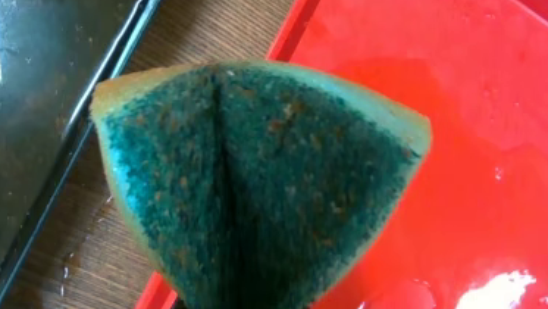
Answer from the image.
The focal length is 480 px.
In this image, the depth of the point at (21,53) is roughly 18.5 cm.
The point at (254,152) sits 7.6 cm from the camera.
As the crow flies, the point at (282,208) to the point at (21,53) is 15.9 cm.
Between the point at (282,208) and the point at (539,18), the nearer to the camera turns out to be the point at (282,208).
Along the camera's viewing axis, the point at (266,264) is 7.4 cm out.
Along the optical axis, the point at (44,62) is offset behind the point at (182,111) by 11.4 cm.
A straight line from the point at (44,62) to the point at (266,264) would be 15.6 cm long.
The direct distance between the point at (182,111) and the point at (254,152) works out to 1.3 cm.
